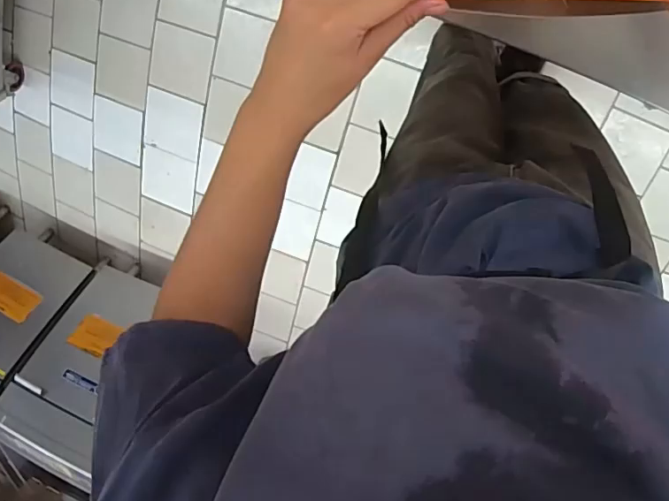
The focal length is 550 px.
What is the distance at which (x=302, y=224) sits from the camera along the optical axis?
1.686m

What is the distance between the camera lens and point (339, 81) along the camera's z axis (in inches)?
11.73

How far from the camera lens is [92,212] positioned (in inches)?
75.36

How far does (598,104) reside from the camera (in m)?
1.215

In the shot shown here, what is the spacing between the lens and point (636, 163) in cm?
124.6

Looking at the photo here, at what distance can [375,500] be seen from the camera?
203mm

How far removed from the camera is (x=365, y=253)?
556mm

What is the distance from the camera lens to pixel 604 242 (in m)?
0.416
